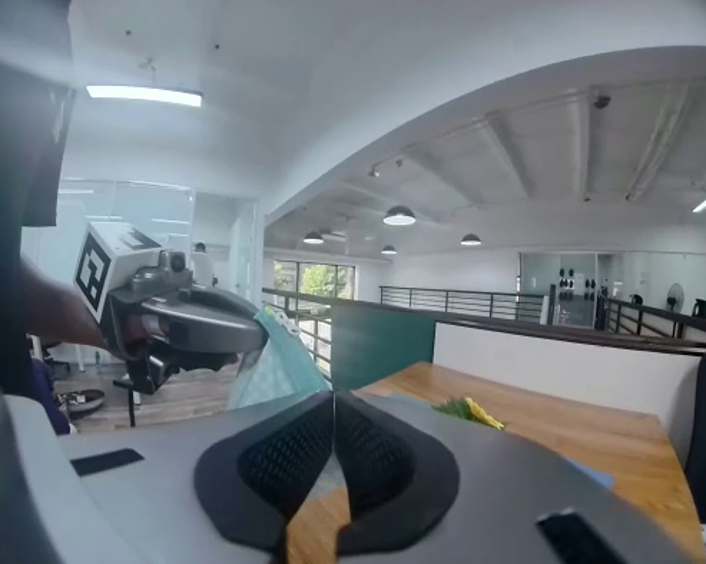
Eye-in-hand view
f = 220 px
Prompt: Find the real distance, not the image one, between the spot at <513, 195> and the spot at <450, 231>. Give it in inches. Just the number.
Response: 73.3

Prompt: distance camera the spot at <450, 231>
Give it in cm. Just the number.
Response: 566.9

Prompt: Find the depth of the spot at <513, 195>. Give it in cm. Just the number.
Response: 445.9

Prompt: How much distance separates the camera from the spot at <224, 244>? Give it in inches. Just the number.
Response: 115.1

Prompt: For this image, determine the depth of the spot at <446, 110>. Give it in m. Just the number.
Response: 1.071

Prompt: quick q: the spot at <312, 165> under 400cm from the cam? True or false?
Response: true

